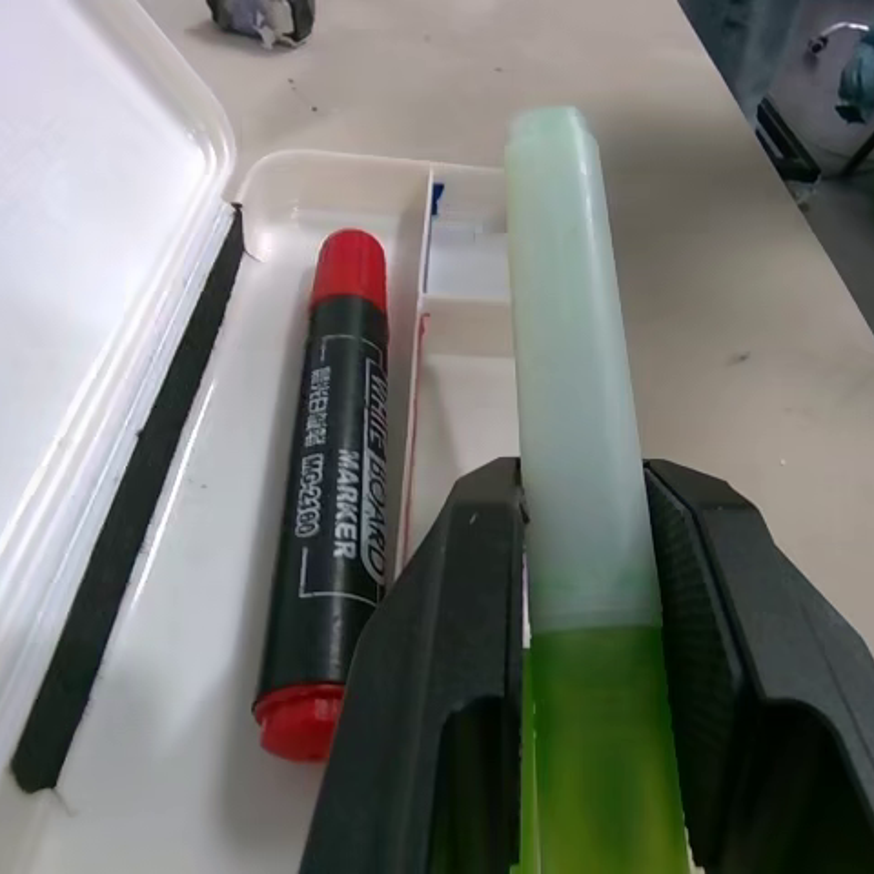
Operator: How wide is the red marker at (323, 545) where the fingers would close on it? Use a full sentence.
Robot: Edge to edge, the red marker at (323, 545) spans 1.7 cm.
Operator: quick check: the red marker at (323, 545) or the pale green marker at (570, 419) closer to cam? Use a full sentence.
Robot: For the red marker at (323, 545) versus the pale green marker at (570, 419), closer to the camera is the pale green marker.
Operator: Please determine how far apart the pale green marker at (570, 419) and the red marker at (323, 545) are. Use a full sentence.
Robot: Taking depth into account, the pale green marker at (570, 419) and the red marker at (323, 545) are 5.1 cm apart.
